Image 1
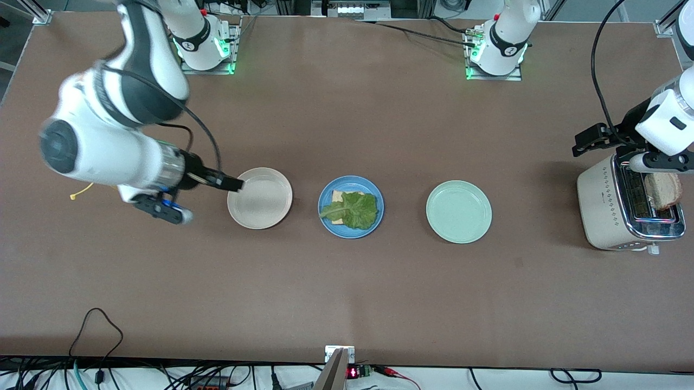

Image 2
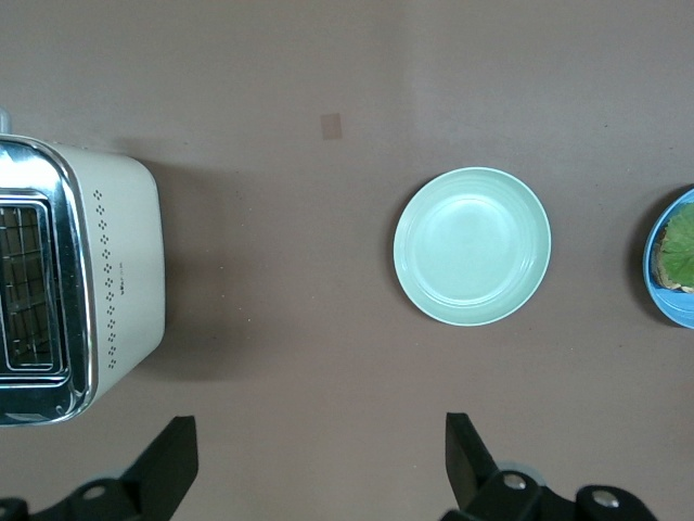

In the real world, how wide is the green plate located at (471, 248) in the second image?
201 mm
